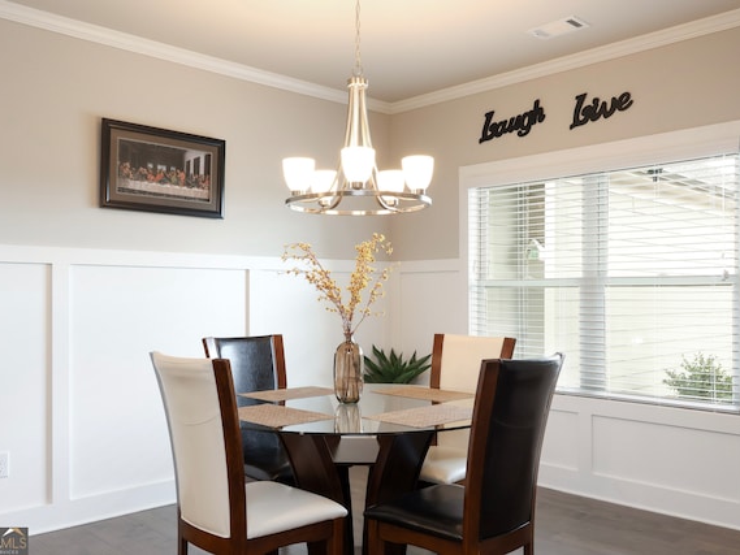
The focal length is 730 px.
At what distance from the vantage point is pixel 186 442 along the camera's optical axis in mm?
2343

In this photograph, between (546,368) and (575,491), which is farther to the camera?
(575,491)

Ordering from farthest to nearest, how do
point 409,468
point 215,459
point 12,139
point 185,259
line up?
point 185,259
point 12,139
point 409,468
point 215,459

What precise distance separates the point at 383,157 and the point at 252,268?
4.73 feet

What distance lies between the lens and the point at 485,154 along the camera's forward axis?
4763 mm

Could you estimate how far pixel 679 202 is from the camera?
3.93m

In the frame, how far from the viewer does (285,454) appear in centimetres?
314

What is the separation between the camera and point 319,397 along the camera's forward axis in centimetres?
312

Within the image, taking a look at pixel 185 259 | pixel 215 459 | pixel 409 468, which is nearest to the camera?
pixel 215 459

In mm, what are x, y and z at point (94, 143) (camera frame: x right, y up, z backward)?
(-1440, 700, -3816)

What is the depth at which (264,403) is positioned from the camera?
2.94 metres

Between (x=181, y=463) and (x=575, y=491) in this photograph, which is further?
(x=575, y=491)

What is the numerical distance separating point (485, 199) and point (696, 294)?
149cm

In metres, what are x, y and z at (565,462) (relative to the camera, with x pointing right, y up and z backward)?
(1.15, -1.09, -4.34)

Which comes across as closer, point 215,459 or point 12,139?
point 215,459

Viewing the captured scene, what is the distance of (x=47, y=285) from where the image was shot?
3.63 m

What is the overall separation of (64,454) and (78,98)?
5.94ft

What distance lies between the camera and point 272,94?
183 inches

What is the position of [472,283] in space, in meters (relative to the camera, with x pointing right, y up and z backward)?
(0.68, -0.04, -4.87)

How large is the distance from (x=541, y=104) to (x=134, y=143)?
239 cm

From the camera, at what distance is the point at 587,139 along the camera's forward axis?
4253mm

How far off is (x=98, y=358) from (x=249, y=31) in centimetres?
188

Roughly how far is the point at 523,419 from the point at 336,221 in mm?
2941
